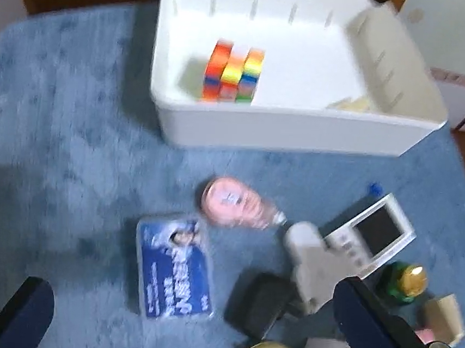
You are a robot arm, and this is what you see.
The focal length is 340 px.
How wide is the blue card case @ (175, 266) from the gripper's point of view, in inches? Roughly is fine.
Probably around 2 inches.
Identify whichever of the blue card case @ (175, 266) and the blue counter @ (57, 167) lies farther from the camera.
The more distant is the blue counter.
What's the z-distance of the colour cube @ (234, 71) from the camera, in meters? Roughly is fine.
Roughly 0.31 meters from the viewpoint.
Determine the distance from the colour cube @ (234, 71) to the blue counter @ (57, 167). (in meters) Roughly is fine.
0.20 meters
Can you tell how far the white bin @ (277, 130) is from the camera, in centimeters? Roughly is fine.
It's roughly 30 centimeters from the lens.
